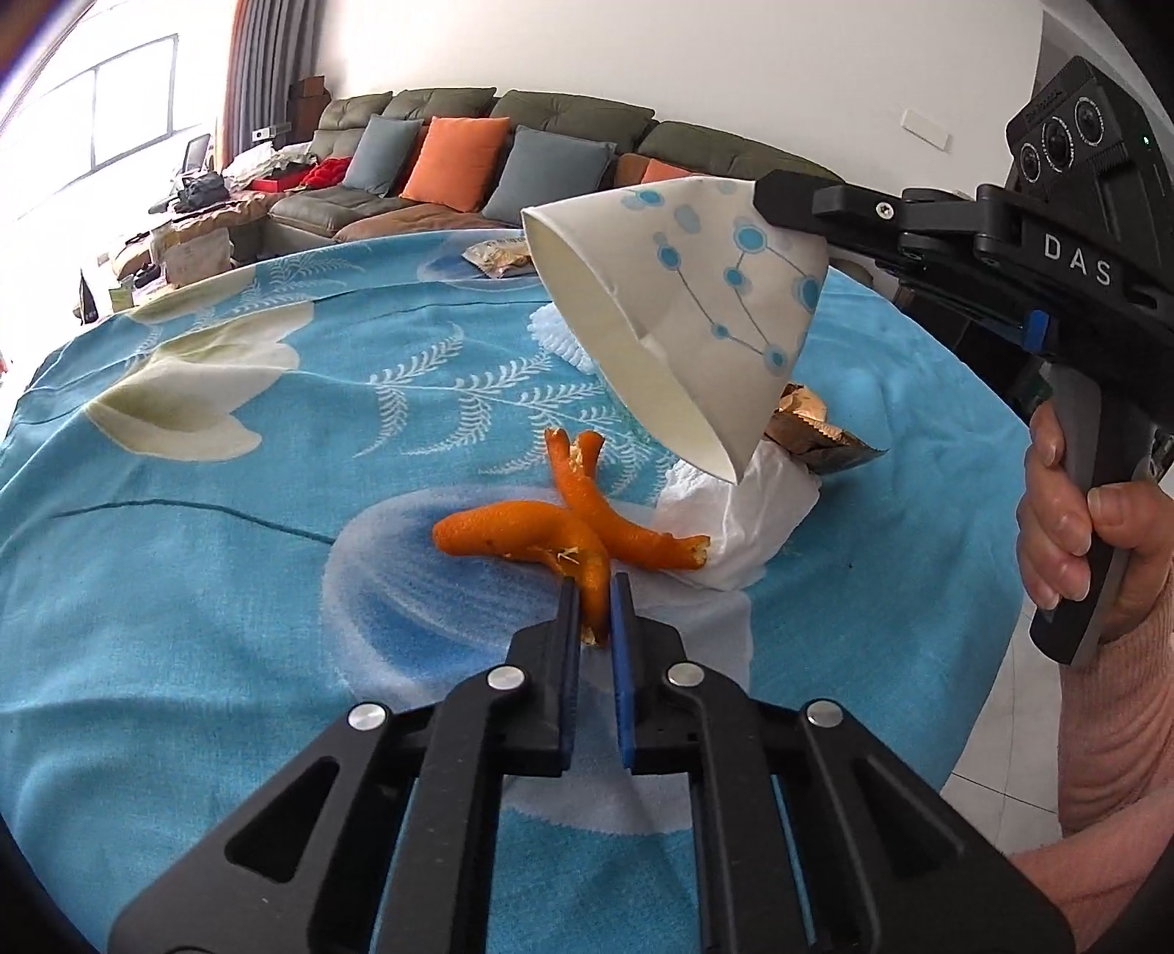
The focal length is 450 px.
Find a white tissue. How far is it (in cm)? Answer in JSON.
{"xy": [748, 518], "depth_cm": 14.5}
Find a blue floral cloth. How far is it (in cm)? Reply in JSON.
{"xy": [230, 472], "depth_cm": 13.6}
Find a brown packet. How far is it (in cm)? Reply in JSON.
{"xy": [800, 428], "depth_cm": 16.1}
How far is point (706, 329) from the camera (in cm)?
11.0
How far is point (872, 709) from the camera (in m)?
0.121
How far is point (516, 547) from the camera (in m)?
0.131
